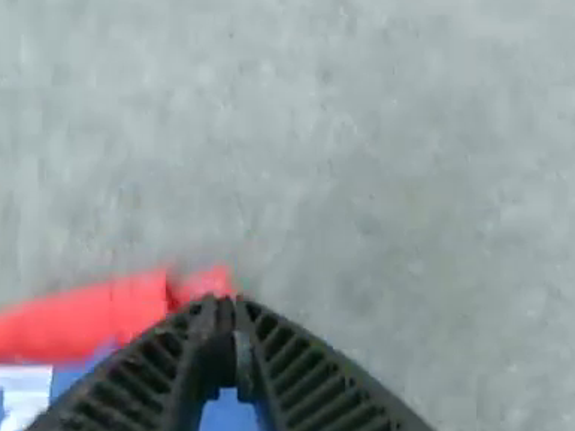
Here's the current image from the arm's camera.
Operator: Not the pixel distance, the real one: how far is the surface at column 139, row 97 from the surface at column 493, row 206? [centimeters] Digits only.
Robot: 14.5
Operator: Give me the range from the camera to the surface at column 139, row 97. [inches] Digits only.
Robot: 10.4
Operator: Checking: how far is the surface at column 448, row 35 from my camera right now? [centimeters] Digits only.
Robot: 29.8
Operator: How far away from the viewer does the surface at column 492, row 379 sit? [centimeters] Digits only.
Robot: 24.3
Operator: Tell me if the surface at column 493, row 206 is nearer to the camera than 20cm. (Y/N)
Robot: N
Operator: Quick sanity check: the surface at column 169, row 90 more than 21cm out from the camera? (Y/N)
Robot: Y
